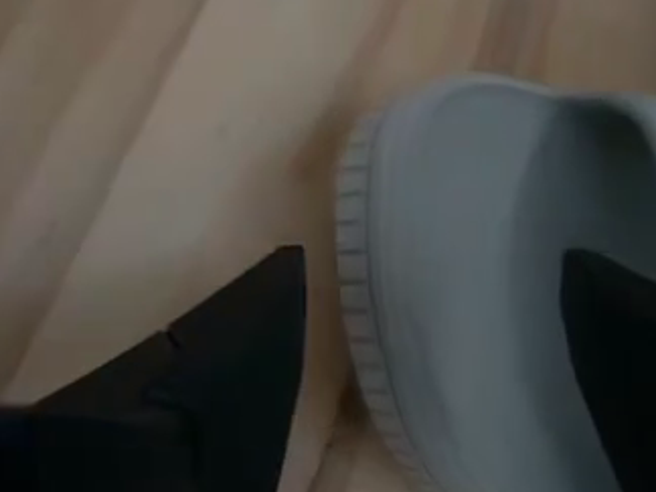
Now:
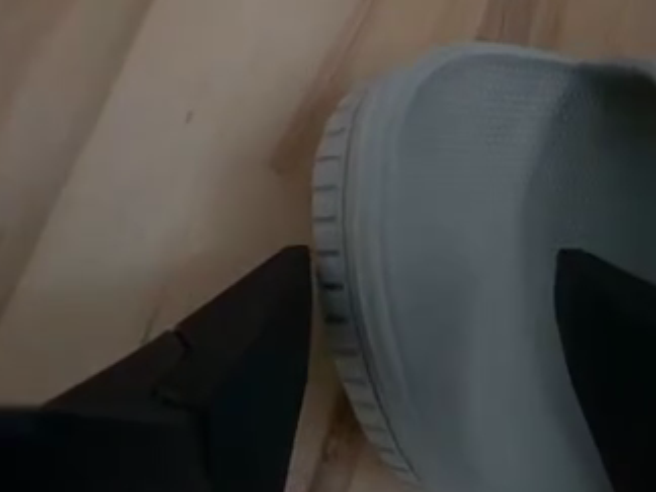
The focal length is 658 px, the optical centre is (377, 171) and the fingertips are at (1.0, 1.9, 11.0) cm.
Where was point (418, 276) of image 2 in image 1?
[428, 273]
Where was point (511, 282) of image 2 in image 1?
[503, 286]
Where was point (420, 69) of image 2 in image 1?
[433, 94]
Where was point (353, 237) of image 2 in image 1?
[376, 238]
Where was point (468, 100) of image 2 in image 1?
[473, 122]
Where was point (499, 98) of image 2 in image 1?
[497, 121]
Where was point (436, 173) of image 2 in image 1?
[445, 183]
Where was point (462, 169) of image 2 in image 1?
[466, 181]
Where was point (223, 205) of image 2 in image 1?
[248, 207]
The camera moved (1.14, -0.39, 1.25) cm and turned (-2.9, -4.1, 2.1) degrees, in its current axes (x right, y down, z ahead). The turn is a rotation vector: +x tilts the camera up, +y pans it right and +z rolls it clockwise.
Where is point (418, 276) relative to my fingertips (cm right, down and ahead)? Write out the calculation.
Match in image 1: (428, 273)
Lens distortion: small
With the camera's turn undone = (428, 273) rotated by (2.9, 4.1, -2.1) degrees = (478, 237)
Parallax in x = 478 - 418 = 60 px
Pixels from centre = 478 - 377 = 101 px
Depth = (focal length * move right - pixels from centre * move ahead) / parallax = (658 * 1.14 - 101 * 1.25) / 60 = (750.12 - 126.25) / 60 = 623.87 / 60 = 10.4 cm
Right of the camera = (x - centre x) * depth / focal length = (418 - 377) * 10.4 / 658 = 0.6 cm
Down from the camera = (y - centre y) * depth / focal length = (276 - 171) * 10.4 / 658 = 1.7 cm
Offset = (right, down, depth) - fingertips = (0.6, 1.7, 10.4) - (1.0, 1.9, 11.0) = (-0.4, -0.2, -0.6) cm
Is that point where the fingertips would close? yes
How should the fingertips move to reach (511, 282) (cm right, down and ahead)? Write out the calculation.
Match in image 1: (503, 286)
Lens distortion: small
With the camera's turn undone = (503, 286) rotated by (2.9, 4.1, -2.1) degrees = (555, 248)
Parallax in x = 555 - 511 = 44 px
Pixels from centre = 555 - 377 = 178 px
Depth = (focal length * move right - pixels from centre * move ahead) / parallax = (658 * 1.14 - 178 * 1.25) / 44 = (750.12 - 222.5) / 44 = 527.62 / 44 = 12.0 cm
Right of the camera = (x - centre x) * depth / focal length = (511 - 377) * 12.0 / 658 = 2.4 cm
Down from the camera = (y - centre y) * depth / focal length = (282 - 171) * 12.0 / 658 = 2.0 cm
Offset = (right, down, depth) - fingertips = (2.4, 2.0, 12.0) - (1.0, 1.9, 11.0) = (1.4, 0.1, 1.0) cm
Is that point where the fingertips would close? maybe
